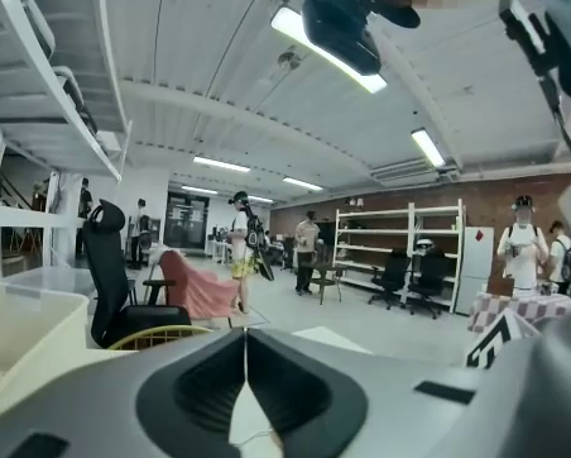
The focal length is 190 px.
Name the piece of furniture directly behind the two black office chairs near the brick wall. White shelving unit
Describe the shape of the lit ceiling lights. They are long, narrow rectangles.
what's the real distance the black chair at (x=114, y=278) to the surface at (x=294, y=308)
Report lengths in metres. Approximately 2.51m.
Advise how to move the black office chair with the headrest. Push it gently by its backrest
